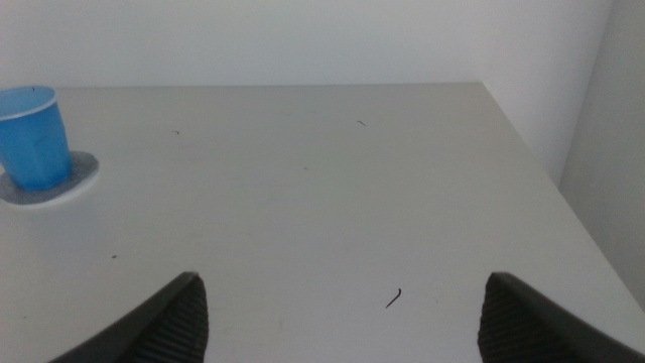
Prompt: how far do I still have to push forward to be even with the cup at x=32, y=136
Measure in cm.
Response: 27.3

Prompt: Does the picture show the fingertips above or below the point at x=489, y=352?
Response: above

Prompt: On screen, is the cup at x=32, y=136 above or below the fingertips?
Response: above

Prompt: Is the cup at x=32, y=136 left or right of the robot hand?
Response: left

